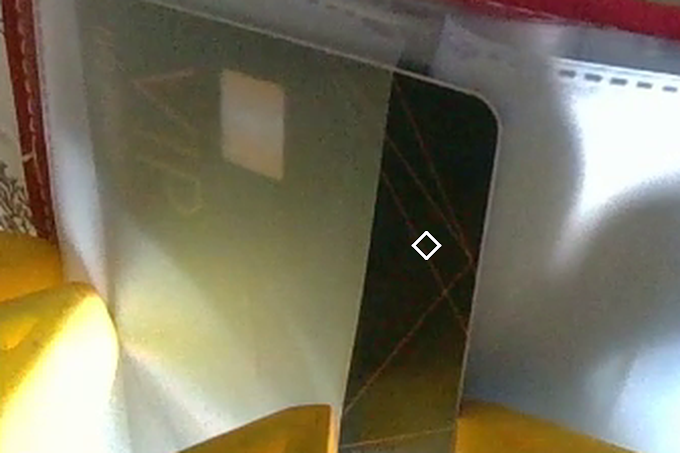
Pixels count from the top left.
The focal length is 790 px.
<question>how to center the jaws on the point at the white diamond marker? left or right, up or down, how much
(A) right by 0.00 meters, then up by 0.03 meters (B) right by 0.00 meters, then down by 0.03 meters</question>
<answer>A</answer>
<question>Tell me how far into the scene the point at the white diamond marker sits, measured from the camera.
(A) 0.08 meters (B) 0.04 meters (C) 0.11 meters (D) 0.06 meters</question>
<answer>A</answer>
